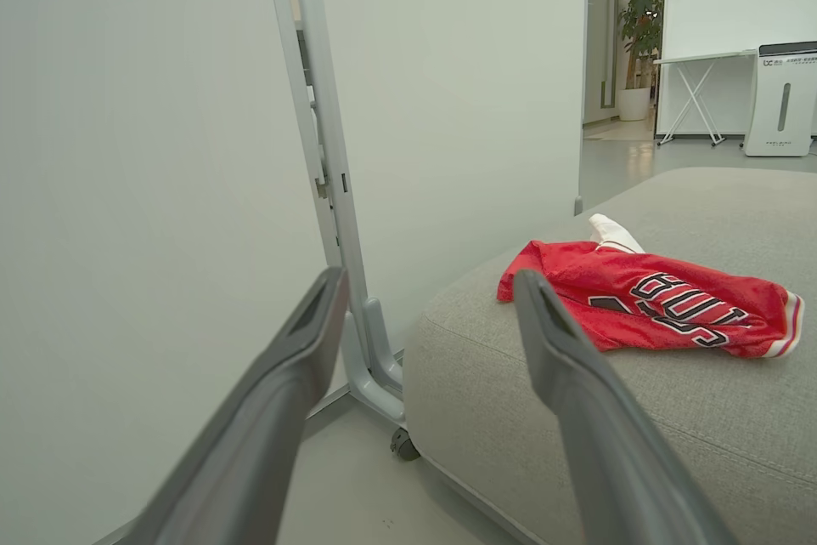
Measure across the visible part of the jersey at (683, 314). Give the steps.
Actual span ≈ 29.0 cm
Edges: (521, 250), (784, 355)
Span in pixels = √((784 − 521)² + (355 − 250)²) = 283 px
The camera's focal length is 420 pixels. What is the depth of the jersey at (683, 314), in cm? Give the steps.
Depth = focal length × actual span ÷ span in pixels = 420 × 29.0 ÷ 283 = 43.0 cm
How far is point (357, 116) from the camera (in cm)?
73.3
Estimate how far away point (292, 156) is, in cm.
66.7
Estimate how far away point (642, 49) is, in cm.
397.8
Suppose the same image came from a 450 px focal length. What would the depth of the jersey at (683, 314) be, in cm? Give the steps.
Depth = focal length × actual span ÷ span in pixels = 450 × 29.0 ÷ 283 = 46.1 cm
